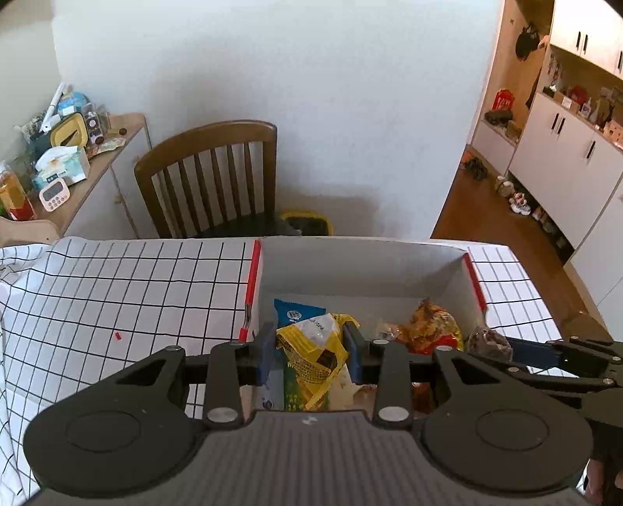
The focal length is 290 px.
Pixel (363, 274) — depth?
Answer:
Somewhere near 39.2 cm.
At what distance from the camera does pixel (404, 264) appear?
Answer:
Maybe 37.9 cm.
Out of pixel (167, 263) and pixel (273, 227), which is closer in?
Answer:
Going with pixel (167, 263).
Quick sanity check: pixel (95, 337) more than 20 cm out from the camera?
Answer:
Yes
In this picture, how far from the camera is pixel (183, 41)?
Answer:
The camera is 68.0 cm from pixel (183, 41).
Estimate how far from the lens pixel (162, 245) is.
Answer:
About 47.9 cm from the camera.
What distance separates pixel (162, 245) from pixel (167, 263)?
Answer:
~4.9 cm
